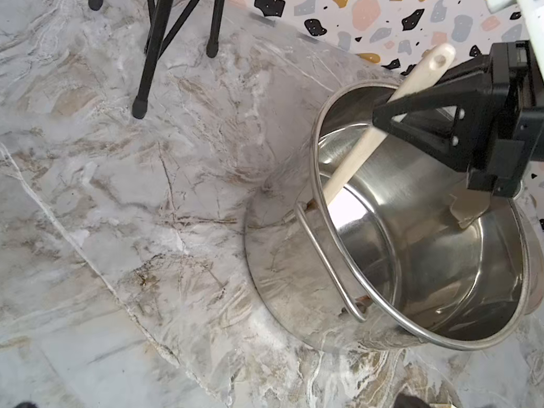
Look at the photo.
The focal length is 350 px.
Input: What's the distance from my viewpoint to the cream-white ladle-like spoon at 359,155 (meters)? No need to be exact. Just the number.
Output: 0.34
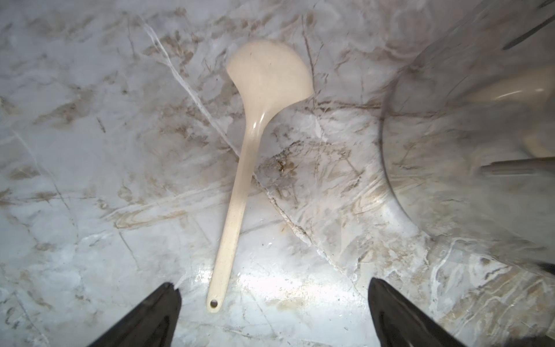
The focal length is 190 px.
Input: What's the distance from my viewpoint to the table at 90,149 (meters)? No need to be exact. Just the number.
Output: 0.21
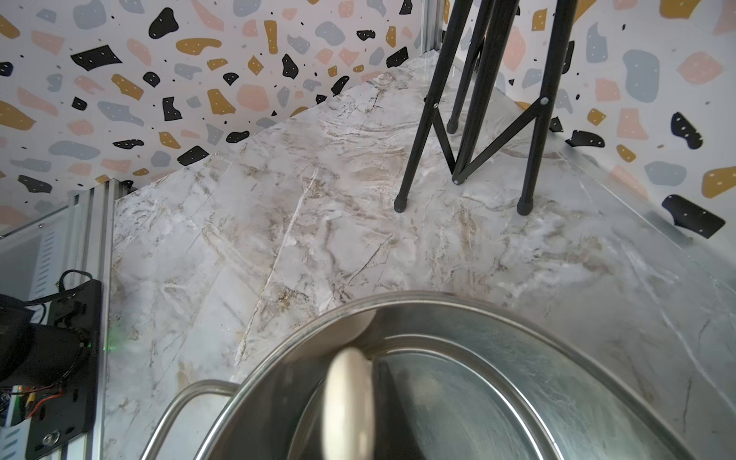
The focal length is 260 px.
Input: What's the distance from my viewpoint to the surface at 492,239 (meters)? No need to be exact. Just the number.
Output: 0.34
